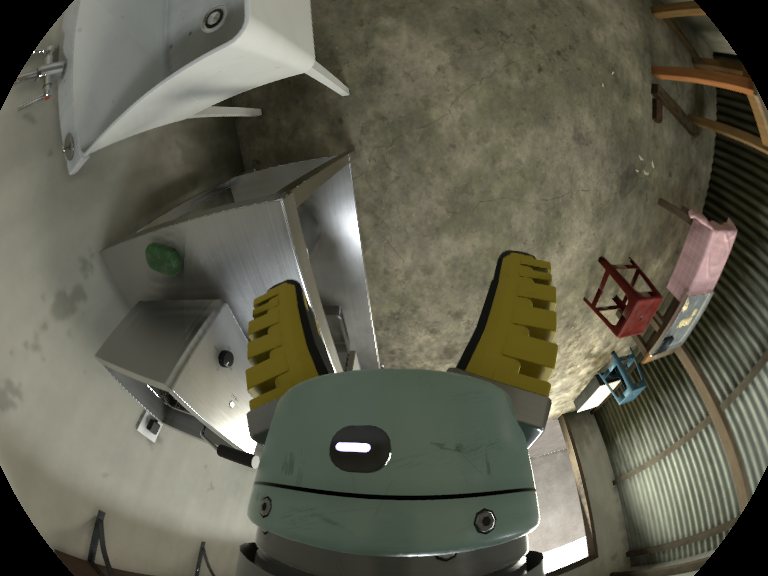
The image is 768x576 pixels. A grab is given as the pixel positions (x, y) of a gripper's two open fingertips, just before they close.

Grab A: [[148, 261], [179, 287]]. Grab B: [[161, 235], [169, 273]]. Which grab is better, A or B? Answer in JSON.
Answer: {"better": "B", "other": "misses"}

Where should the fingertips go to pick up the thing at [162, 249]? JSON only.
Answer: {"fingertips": [[152, 237], [184, 265]]}

